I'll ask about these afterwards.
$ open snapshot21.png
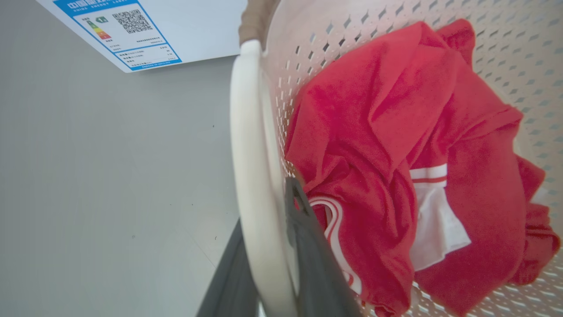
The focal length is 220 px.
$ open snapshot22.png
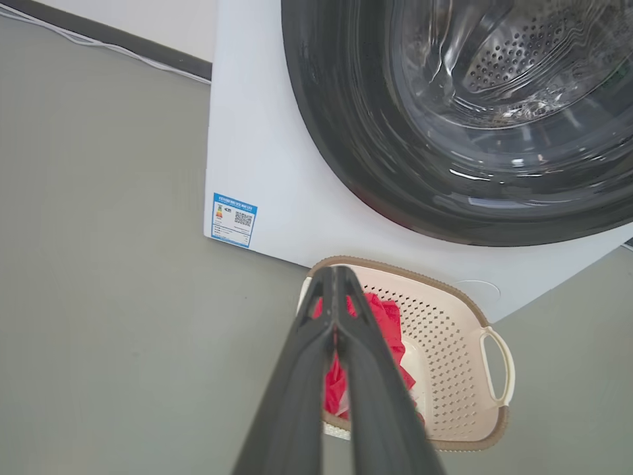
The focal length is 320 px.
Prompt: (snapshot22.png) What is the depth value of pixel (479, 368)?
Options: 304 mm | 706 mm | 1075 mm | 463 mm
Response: 463 mm

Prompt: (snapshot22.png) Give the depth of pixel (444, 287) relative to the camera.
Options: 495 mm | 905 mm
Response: 495 mm

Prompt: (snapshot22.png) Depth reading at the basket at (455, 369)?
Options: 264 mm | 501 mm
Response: 501 mm

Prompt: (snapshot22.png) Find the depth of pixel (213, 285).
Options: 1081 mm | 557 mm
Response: 557 mm

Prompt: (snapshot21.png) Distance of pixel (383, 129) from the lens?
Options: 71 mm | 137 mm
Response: 137 mm

